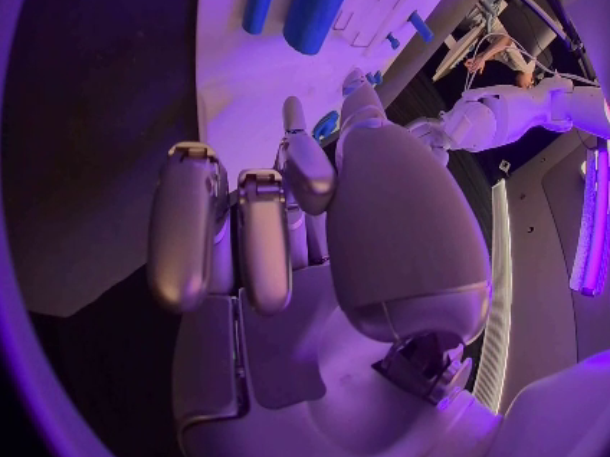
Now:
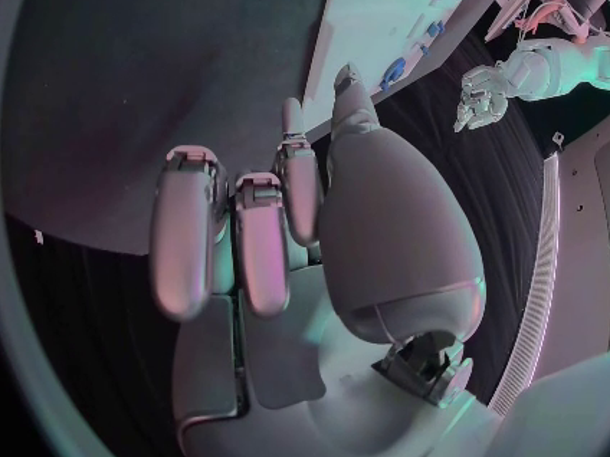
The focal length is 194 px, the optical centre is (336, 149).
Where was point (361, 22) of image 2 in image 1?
[261, 87]
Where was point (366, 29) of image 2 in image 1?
[270, 93]
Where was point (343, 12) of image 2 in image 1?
[226, 80]
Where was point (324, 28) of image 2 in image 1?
[204, 102]
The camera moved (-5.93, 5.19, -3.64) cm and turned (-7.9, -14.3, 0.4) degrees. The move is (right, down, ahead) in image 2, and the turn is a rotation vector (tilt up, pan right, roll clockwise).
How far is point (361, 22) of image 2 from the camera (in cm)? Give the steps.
Same point in image 1: (261, 87)
Lens distortion: too large to triangulate
Depth by eye: about 21.6 cm
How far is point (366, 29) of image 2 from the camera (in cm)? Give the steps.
Same point in image 1: (270, 93)
Lens distortion: too large to triangulate
Depth by eye: about 23.2 cm
